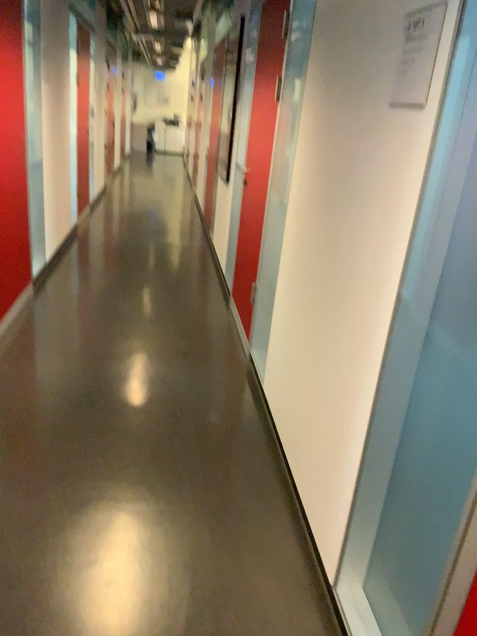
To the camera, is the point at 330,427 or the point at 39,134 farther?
the point at 39,134

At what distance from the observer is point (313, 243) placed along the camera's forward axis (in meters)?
2.03

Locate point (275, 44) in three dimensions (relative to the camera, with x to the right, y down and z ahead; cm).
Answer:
(21, -146, 289)

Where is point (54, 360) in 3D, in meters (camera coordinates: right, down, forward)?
(-1.04, 0.28, 3.02)

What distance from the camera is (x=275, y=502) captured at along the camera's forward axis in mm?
2105

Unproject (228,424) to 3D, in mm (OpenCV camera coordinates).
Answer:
(-45, 562, 2611)

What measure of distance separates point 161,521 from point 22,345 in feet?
5.43

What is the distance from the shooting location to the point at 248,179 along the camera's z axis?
3576 mm

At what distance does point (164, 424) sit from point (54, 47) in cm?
332

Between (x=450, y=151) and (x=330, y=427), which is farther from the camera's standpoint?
(x=330, y=427)

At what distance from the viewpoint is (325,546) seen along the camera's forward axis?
68.4 inches

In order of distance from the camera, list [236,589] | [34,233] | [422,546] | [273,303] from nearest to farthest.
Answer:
[422,546] → [236,589] → [273,303] → [34,233]

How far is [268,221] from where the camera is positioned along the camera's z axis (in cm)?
295

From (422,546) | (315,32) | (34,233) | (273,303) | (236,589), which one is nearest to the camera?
(422,546)

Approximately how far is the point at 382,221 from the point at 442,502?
716 millimetres

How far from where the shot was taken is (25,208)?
11.3 feet

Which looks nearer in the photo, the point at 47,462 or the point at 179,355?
the point at 47,462

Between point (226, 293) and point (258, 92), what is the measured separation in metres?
1.53

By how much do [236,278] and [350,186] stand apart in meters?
2.16

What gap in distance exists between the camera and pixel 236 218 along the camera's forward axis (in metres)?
3.94

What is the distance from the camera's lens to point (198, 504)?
2.06m

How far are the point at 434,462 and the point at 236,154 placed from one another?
3.31 m

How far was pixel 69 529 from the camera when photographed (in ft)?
6.10
